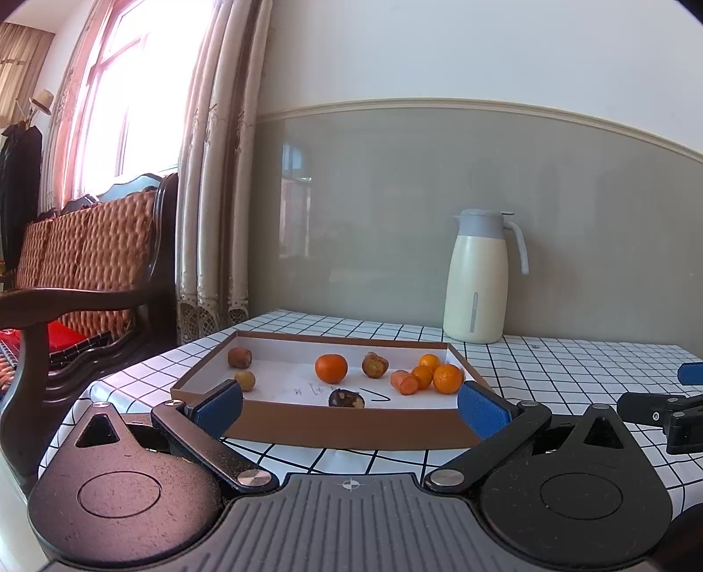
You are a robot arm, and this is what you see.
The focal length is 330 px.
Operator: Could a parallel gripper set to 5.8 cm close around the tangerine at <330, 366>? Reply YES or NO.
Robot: YES
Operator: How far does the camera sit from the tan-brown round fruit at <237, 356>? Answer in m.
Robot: 0.439
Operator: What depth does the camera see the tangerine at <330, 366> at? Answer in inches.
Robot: 16.3
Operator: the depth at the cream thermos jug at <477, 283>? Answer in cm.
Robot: 60.9
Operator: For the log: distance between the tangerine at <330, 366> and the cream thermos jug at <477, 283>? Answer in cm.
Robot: 35.6
